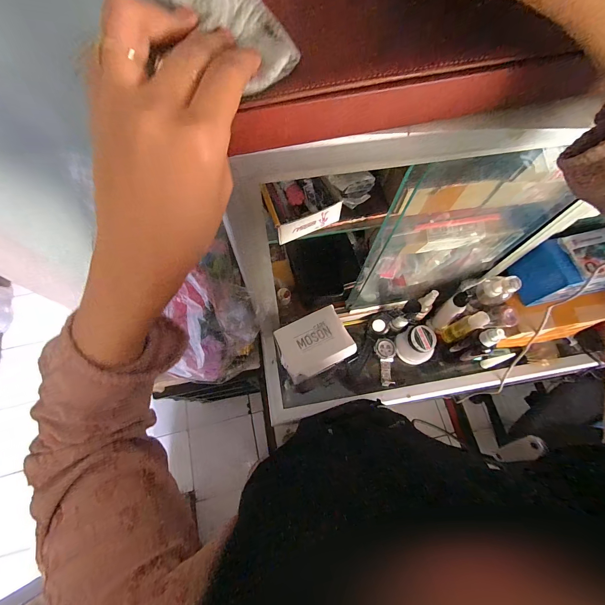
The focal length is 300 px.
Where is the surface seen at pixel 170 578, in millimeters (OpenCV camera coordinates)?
(-82, 171, 183)

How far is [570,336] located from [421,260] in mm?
449

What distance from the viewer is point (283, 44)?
173mm

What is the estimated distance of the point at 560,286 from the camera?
0.494 m

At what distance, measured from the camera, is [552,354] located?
64.9cm

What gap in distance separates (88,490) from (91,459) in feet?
0.077

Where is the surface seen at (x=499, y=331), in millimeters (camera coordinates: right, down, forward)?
(345, 51, 517)

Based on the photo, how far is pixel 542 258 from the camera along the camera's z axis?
0.514 metres

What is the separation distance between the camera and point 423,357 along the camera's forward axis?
2.109ft

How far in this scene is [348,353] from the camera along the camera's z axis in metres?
0.523

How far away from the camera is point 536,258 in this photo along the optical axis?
1.736 ft

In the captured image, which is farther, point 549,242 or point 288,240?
point 549,242

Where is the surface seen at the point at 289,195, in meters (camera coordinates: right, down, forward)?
(-0.016, -0.138, 0.384)

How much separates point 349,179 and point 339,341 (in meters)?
0.275

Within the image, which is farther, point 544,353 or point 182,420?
point 182,420

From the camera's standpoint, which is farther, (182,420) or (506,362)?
(182,420)

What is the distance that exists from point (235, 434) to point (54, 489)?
1.324 metres

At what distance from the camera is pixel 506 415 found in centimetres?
132.2

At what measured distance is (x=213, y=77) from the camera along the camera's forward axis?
140mm

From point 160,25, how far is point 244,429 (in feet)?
4.985

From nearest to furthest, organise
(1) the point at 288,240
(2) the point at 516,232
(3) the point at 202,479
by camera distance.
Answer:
(1) the point at 288,240 → (2) the point at 516,232 → (3) the point at 202,479

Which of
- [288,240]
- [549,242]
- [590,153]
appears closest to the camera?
[590,153]

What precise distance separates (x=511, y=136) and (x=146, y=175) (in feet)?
0.996
